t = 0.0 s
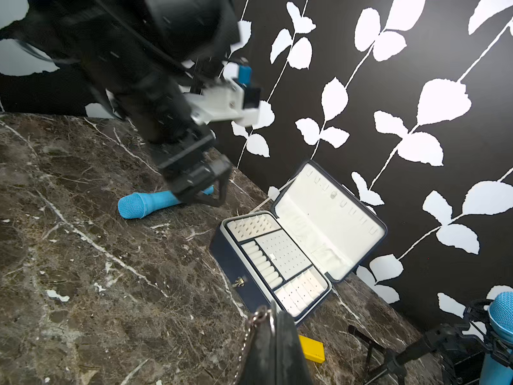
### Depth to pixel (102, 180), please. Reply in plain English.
0.493 m or so.

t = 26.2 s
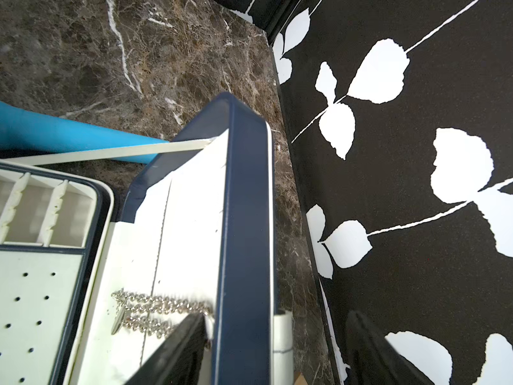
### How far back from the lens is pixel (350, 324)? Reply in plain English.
About 0.083 m.

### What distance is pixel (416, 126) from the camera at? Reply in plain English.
It's roughly 0.277 m from the lens.

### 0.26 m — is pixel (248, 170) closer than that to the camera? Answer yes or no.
Yes.

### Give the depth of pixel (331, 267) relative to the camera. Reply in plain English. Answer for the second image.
About 0.372 m from the camera.

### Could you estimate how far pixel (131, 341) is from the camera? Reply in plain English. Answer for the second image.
0.151 m or so.

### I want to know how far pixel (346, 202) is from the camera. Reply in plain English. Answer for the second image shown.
I'd estimate 0.357 m.

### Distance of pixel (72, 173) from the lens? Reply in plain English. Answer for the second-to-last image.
Somewhere near 0.476 m.

